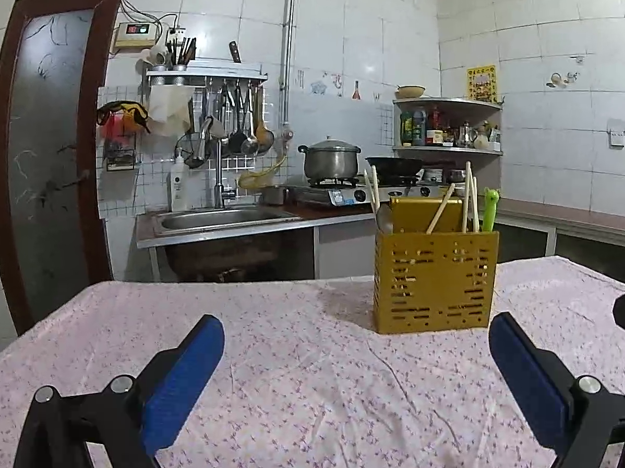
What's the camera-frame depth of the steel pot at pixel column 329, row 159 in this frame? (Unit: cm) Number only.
137.7
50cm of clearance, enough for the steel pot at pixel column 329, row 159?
Yes.
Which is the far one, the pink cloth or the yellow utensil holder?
yellow utensil holder
